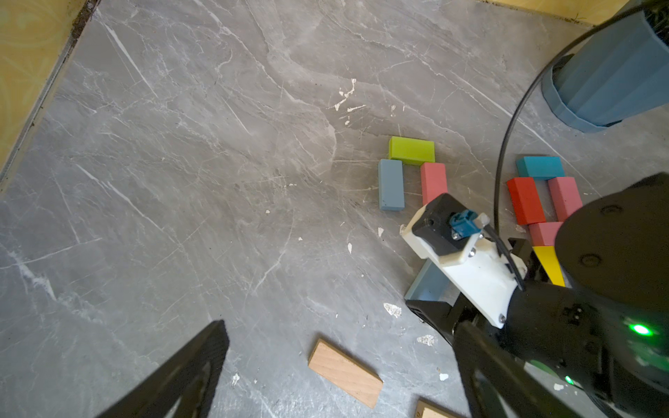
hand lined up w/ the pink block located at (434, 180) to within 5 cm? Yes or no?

No

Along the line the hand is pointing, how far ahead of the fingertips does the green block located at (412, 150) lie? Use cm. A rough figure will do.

About 25 cm

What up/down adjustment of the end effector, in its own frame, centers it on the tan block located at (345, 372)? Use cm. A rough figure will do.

16 cm down

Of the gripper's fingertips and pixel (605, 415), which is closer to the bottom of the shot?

Pixel (605, 415)

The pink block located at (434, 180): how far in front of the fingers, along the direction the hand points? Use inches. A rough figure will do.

About 9 in

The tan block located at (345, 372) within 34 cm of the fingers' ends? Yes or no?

Yes

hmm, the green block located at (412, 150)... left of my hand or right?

Right

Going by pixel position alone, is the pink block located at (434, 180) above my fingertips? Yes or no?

Yes

